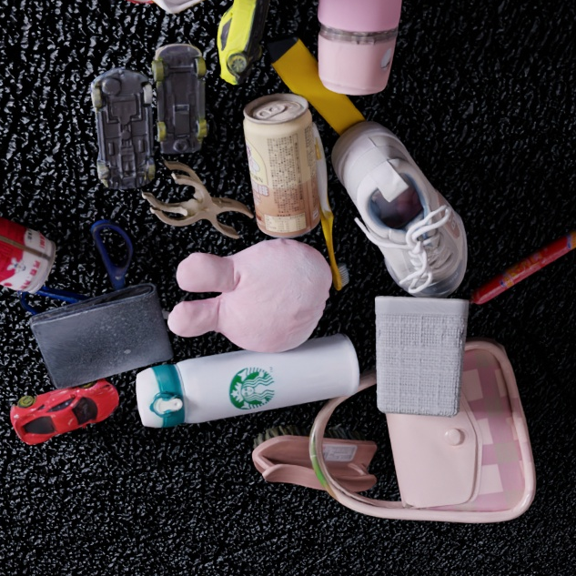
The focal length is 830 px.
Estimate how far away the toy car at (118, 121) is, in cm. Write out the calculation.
Opposite edges: (120, 67), (130, 189)
Real size ~ 9.9 cm
Apparent size = sqrt((130 - 120)**2 + (189 - 67)**2) = 122 px
Depth = focal length * real size / apparent size = 830 * 9.9 / 122 = 67.4 cm
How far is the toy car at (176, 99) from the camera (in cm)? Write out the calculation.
Opposite edges: (178, 43), (181, 154)
Real size ~ 9.0 cm
Apparent size = sqrt((181 - 178)**2 + (154 - 43)**2) = 111 px
Depth = focal length * real size / apparent size = 830 * 9.0 / 111 = 67.3 cm
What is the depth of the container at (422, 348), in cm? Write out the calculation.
Opposite edges: (422, 297), (422, 415)
Real size ~ 11.9 cm
Apparent size = 415 - 297 = 118 px
Depth = focal length * real size / apparent size = 830 * 11.9 / 118 = 83.7 cm
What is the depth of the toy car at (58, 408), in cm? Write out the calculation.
Opposite edges: (12, 426), (118, 391)
Real size ~ 11.0 cm
Apparent size = sqrt((118 - 12)**2 + (426 - 391)**2) = 112 px
Depth = focal length * real size / apparent size = 830 * 11.0 / 112 = 81.5 cm
